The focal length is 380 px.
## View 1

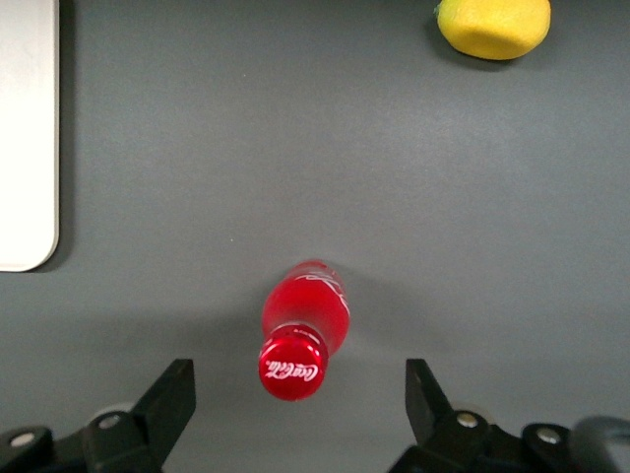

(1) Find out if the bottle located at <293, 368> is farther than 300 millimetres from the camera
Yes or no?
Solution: No
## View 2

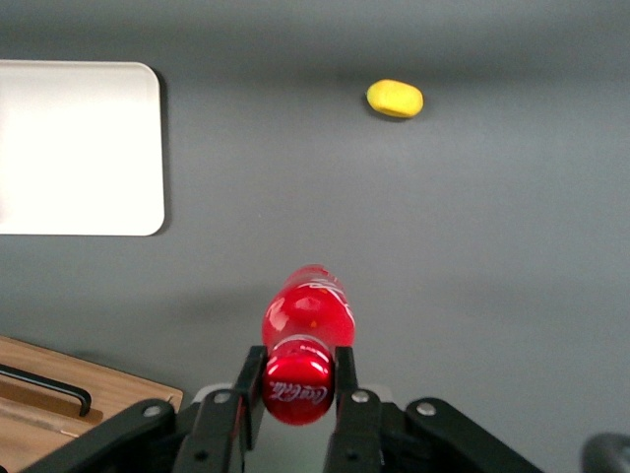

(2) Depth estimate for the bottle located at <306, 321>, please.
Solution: 187 millimetres
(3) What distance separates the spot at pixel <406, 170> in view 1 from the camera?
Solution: 329 millimetres
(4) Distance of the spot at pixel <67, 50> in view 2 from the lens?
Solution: 584 millimetres
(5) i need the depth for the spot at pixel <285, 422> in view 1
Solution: 340 millimetres
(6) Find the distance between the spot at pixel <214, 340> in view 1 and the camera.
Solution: 339 millimetres
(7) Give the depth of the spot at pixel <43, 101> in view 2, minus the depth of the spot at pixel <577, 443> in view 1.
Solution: 505 millimetres
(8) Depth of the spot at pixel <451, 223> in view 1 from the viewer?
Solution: 330 millimetres
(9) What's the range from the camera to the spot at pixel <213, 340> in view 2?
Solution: 650 millimetres
